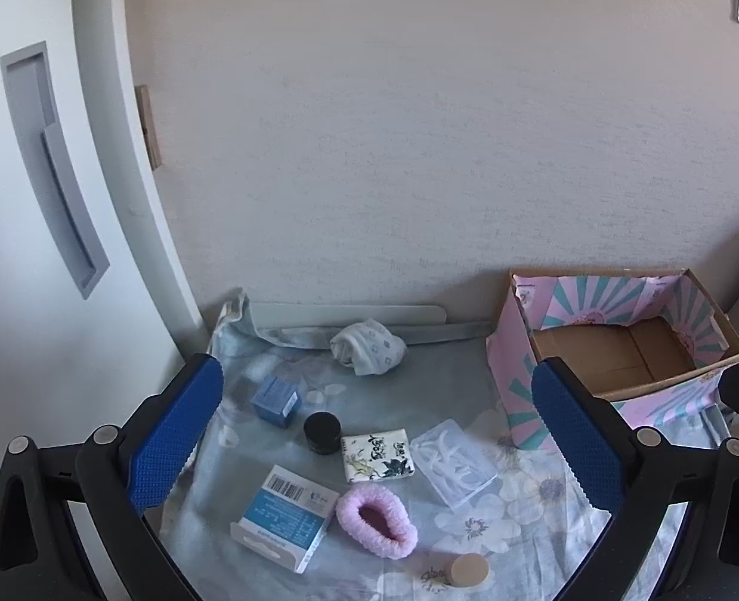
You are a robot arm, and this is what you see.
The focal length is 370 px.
How far is the barcode at [285, 485] from the round black jar at [322, 431] in centimeters? Leave out the unit.

6.6

What's the z-distance of the small blue cube box at [275, 400] from the camera in centimeters? Leave out the unit.

35.1

what is distance of the textured cream wall at [408, 128] to the camera
(Unit: centimeters) Leave out the unit.

30.3

please estimate depth for the round black jar at [322, 431]
(Unit: centimeters) Leave out the unit.

33.7

